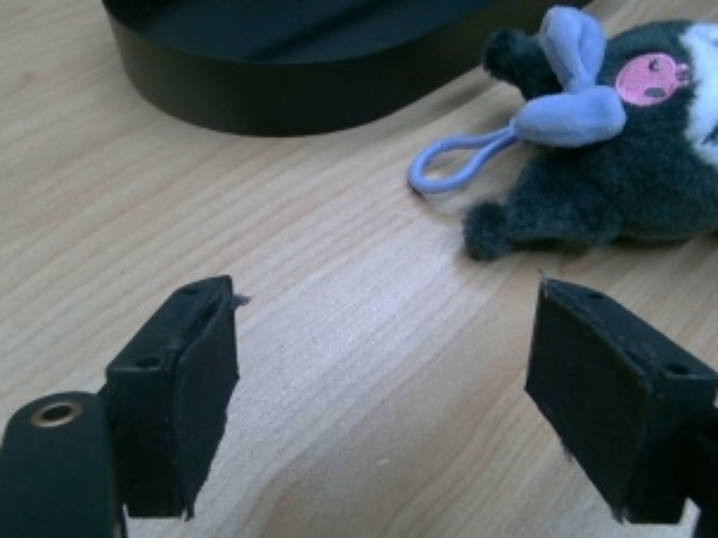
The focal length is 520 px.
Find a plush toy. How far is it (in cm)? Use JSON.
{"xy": [652, 112], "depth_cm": 14.3}
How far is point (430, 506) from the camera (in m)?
0.120
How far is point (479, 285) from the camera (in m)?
0.159
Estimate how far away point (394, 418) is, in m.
0.133
